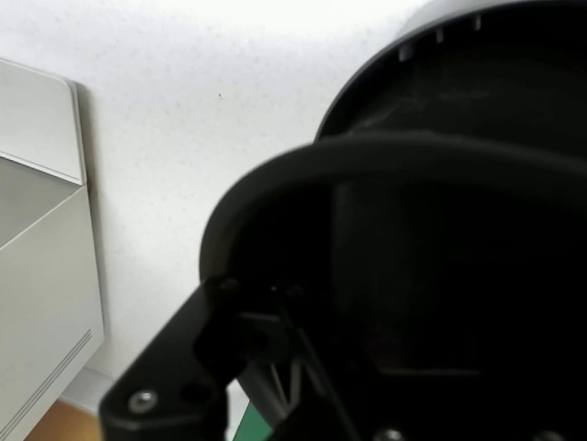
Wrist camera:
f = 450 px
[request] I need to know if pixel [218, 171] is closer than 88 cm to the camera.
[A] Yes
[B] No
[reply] [A] Yes
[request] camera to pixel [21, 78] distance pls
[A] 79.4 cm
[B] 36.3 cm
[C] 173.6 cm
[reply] [B] 36.3 cm
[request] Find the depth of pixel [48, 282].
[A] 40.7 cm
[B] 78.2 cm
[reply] [A] 40.7 cm
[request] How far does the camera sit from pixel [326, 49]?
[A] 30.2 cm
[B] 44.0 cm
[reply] [A] 30.2 cm
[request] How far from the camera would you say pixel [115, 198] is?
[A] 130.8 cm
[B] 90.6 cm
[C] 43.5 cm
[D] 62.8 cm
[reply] [C] 43.5 cm
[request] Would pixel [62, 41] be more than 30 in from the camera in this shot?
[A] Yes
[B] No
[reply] [B] No
